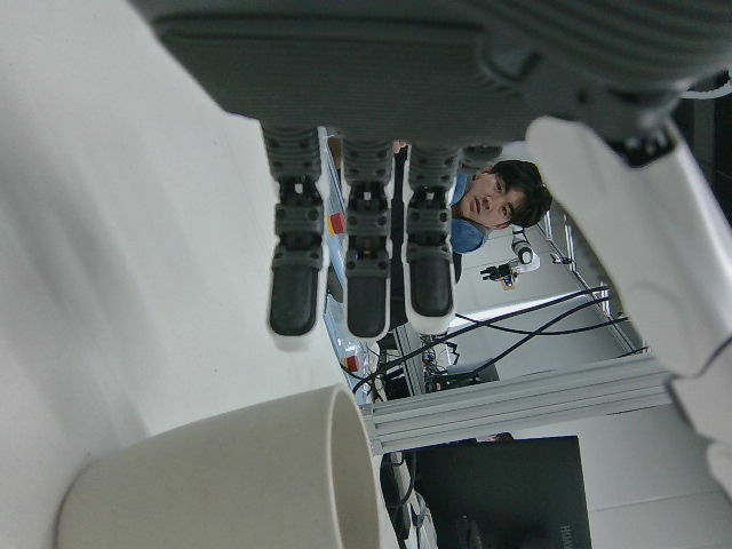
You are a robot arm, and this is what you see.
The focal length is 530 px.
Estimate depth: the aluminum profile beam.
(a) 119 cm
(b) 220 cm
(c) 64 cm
c
